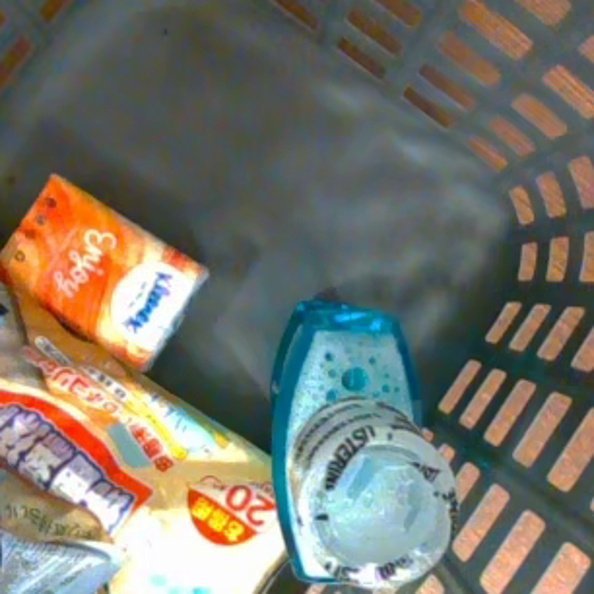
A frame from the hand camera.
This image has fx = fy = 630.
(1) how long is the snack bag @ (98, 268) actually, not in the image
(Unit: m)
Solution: 0.076 meters
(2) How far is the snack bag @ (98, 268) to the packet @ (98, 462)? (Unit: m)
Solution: 0.077 meters
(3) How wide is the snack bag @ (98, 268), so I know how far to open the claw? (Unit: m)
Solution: 0.048 meters
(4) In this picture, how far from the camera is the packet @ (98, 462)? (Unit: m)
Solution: 0.246 meters
